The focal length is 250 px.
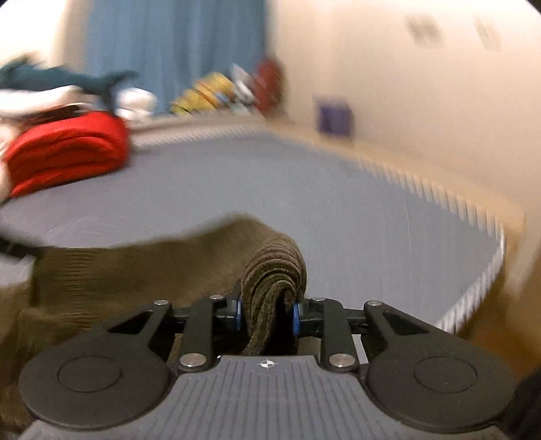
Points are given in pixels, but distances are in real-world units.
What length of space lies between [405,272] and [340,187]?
1.301ft

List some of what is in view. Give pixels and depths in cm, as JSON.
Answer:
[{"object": "blue curtain", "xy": [176, 47], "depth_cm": 165.0}]

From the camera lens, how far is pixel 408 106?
1002 mm

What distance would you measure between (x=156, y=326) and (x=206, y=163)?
0.941 m

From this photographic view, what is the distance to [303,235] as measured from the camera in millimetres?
468

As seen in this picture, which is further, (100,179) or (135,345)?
(100,179)

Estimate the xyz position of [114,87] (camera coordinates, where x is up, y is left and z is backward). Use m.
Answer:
(0.642, 0.712, -0.858)

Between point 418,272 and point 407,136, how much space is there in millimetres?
990

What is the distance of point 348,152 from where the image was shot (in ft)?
3.189

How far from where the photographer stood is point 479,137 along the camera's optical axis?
71.3cm

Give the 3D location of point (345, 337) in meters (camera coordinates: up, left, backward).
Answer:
(-0.033, -0.022, -0.069)

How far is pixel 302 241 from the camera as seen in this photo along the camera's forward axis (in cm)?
44.7

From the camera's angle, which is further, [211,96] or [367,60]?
[211,96]

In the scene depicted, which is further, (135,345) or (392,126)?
(392,126)

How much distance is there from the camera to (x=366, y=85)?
1212mm

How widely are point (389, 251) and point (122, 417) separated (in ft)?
1.455

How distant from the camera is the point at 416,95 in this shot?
0.941 m

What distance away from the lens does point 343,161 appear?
983 mm
